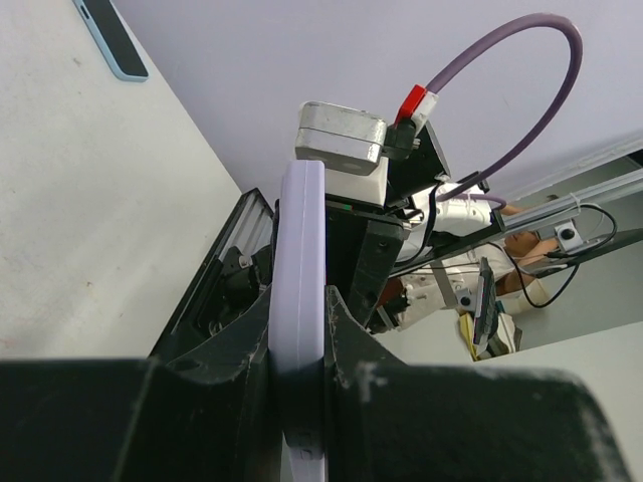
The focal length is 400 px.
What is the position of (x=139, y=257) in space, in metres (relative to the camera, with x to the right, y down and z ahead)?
(-0.230, 0.015, 0.503)

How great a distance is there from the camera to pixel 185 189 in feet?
2.122

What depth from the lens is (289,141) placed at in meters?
0.809

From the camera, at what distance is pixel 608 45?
0.701 metres

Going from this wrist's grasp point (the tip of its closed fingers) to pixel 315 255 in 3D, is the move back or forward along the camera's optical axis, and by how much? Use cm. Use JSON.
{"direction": "back", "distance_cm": 4.6}

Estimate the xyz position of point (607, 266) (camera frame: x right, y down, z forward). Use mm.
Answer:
(2054, 150, 2784)

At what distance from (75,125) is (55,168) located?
8.0cm

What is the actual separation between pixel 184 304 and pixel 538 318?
2800 mm

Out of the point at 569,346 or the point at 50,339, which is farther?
the point at 569,346

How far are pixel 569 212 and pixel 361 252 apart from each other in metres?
0.727

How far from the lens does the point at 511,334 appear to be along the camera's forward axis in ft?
8.545

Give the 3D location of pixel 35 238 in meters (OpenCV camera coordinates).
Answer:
(-0.282, -0.007, 0.388)

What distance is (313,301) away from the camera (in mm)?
95

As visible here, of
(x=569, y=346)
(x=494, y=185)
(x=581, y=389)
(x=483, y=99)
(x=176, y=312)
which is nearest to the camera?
(x=581, y=389)

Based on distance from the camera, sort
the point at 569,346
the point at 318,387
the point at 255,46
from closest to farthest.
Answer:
1. the point at 318,387
2. the point at 255,46
3. the point at 569,346

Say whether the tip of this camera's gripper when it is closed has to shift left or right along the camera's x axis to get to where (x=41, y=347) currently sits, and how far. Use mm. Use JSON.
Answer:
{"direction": "left", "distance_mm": 248}

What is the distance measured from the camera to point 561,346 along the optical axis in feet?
7.839

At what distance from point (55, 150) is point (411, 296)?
135.9cm

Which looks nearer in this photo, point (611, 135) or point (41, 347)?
point (41, 347)

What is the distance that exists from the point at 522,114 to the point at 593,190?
0.202m

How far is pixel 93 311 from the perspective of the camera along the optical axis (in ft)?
1.367

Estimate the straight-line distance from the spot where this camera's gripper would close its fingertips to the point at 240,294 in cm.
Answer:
47.5

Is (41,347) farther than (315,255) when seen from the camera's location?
Yes

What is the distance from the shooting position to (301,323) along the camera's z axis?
9.2 cm

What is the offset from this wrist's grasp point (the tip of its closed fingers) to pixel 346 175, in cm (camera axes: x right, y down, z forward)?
(2.0, -5.7, 7.5)

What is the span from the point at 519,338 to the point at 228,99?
2583 millimetres

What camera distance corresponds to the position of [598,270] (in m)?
2.795
